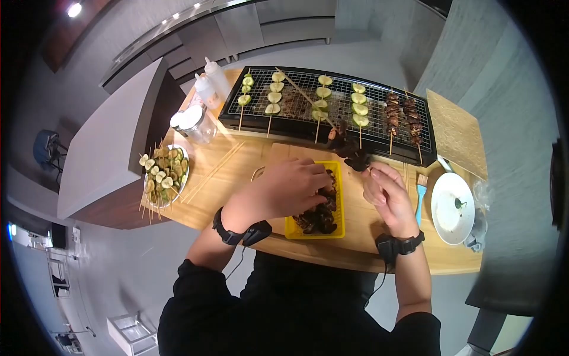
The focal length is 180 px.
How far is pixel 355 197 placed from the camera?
1.325 ft

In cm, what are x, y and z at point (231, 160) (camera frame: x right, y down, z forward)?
(-15.1, -6.7, 48.6)

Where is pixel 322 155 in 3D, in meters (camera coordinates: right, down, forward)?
(0.089, -0.071, 0.438)

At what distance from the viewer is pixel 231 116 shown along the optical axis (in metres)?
0.470

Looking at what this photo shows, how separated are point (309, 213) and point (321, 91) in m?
0.316

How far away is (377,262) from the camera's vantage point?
0.364m

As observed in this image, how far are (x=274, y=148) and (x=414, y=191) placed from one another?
0.398m

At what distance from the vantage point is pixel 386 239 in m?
0.327

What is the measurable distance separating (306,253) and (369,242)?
151mm

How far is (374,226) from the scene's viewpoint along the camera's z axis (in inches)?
14.94

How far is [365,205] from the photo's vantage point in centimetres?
39.8

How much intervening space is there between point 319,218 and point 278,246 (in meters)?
0.117

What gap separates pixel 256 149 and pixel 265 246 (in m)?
0.254

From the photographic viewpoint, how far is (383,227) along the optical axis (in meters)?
0.376

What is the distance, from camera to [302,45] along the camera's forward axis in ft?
5.645

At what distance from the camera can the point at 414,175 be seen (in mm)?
413

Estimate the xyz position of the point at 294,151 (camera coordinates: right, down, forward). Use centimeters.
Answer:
(2.0, -8.4, 45.1)
